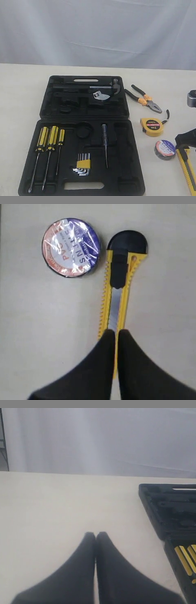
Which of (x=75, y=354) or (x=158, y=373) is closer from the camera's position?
(x=158, y=373)

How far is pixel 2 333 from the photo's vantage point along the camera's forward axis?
0.216m

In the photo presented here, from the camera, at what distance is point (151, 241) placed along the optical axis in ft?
0.626

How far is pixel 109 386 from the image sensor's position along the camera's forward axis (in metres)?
0.063

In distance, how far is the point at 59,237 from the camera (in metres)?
0.180

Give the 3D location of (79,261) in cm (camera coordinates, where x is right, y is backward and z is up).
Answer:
(-1.7, -18.2, 3.6)

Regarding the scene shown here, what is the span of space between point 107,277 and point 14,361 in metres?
0.131

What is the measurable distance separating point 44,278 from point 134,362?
15.0cm

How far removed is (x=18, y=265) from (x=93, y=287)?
77mm

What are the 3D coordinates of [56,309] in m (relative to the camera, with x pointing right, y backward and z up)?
(-0.042, -0.208, -0.008)

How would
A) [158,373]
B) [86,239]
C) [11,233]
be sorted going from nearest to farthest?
[158,373] < [86,239] < [11,233]

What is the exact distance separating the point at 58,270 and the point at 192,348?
0.505 feet

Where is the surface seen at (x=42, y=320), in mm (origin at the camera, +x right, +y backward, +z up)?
(-57, -211, -18)

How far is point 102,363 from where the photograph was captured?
0.079 metres

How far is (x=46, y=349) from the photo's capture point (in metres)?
0.216

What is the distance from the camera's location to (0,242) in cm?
20.2

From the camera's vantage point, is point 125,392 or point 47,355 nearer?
point 125,392

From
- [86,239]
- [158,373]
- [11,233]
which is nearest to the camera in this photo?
[158,373]

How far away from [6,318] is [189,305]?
18.5cm

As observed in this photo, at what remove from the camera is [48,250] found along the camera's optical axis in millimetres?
181

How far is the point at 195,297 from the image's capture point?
7.72 inches

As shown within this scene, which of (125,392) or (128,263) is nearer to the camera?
(125,392)

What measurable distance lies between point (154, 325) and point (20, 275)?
14.3 cm
